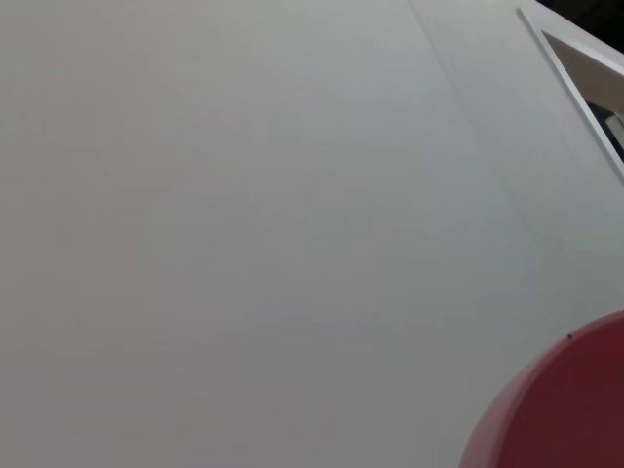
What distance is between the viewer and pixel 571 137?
137.8cm

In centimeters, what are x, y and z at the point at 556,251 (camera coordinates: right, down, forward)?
(41.9, 2.4, 100.0)

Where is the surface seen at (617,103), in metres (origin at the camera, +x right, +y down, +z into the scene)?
(1.192, -0.508, 2.292)

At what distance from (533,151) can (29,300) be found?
1.018 m

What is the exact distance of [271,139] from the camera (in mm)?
663

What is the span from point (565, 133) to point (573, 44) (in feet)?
2.033

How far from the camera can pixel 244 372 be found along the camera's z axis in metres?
0.481

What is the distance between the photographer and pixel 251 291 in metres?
0.529

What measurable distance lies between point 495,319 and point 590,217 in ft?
1.806

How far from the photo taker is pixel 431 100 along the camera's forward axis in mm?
990

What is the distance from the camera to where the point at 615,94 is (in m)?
2.214

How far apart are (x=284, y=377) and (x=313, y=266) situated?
13.2 cm

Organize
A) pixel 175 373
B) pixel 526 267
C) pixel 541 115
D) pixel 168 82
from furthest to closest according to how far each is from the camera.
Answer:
pixel 541 115, pixel 526 267, pixel 168 82, pixel 175 373

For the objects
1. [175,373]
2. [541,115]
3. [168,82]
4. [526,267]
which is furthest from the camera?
[541,115]

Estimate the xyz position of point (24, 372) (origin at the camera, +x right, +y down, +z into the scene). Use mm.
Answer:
(-180, 88, 385)

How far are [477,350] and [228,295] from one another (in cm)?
33.5

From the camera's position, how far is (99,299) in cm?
44.0

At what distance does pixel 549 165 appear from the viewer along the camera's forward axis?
1.194 metres

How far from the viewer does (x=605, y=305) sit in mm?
1018

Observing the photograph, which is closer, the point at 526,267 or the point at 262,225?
the point at 262,225

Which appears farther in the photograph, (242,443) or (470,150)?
(470,150)

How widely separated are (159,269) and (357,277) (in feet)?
0.751

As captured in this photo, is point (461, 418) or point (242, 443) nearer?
point (242, 443)
